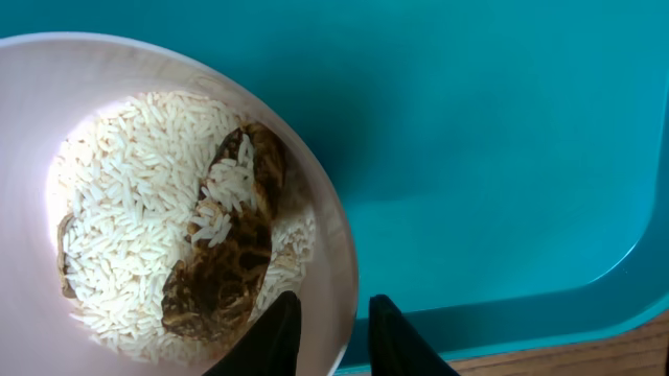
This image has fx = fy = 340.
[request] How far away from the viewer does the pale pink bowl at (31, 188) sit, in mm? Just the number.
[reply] 108
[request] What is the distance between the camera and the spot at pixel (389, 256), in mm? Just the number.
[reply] 137
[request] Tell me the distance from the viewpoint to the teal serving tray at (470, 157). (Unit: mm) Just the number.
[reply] 128
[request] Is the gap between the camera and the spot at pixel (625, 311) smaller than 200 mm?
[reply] yes
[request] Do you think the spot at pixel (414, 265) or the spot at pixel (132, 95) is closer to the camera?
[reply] spot at pixel (132, 95)
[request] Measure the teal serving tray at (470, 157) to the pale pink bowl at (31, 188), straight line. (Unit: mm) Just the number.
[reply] 150
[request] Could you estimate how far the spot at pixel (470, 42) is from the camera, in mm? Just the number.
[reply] 117
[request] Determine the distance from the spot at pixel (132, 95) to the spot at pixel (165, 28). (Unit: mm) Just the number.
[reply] 27
